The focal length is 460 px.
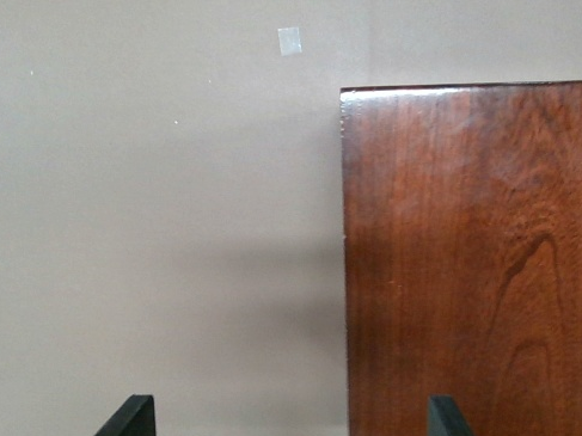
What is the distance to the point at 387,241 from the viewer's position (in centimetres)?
36.2

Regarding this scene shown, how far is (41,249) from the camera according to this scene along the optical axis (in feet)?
2.06

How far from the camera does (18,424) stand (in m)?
0.68

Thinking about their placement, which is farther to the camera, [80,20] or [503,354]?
[80,20]

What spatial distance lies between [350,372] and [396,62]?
1.171ft

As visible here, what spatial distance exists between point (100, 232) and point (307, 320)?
293 millimetres

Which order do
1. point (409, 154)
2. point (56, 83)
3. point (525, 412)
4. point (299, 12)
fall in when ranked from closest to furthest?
point (409, 154) < point (525, 412) < point (299, 12) < point (56, 83)

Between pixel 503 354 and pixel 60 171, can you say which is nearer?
pixel 503 354

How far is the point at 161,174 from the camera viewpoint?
0.59 m

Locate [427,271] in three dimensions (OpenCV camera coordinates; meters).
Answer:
(0.109, 0.043, 0.362)

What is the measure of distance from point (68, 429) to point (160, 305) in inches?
9.56

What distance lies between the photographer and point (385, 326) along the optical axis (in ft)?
1.23

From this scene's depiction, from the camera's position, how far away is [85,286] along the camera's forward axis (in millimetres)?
631

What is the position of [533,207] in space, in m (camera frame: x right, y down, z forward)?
(0.187, -0.008, 0.346)

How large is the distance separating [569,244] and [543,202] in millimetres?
41

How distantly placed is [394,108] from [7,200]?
52.7 cm

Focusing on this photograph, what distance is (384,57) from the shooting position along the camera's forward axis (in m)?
0.54

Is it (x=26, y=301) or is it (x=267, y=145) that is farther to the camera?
(x=26, y=301)

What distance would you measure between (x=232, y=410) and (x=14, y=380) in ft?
1.02

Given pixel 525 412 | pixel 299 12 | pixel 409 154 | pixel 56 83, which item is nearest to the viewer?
pixel 409 154

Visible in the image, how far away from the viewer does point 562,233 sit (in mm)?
347

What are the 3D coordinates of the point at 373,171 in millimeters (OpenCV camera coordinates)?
(64, -36, 355)

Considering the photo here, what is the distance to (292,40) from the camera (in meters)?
0.55
